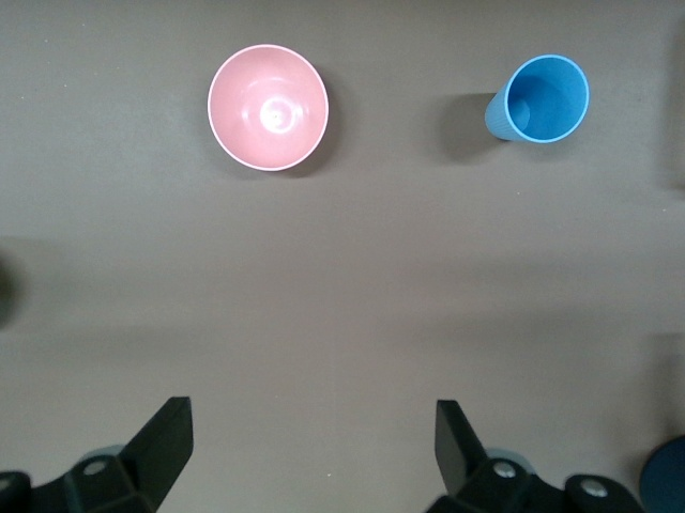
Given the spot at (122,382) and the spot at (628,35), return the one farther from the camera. The spot at (122,382)
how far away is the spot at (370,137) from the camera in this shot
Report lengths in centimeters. ~51.4 centimetres
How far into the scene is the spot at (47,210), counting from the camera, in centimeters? ~54.0 centimetres
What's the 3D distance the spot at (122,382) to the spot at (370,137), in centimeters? ~48.1 centimetres
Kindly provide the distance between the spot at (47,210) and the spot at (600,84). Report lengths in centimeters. ~71.8 centimetres
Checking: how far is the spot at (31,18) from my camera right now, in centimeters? ~49.9 centimetres
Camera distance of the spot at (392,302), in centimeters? ~55.1 centimetres
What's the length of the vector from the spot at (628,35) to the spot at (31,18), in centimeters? ~71.6 centimetres
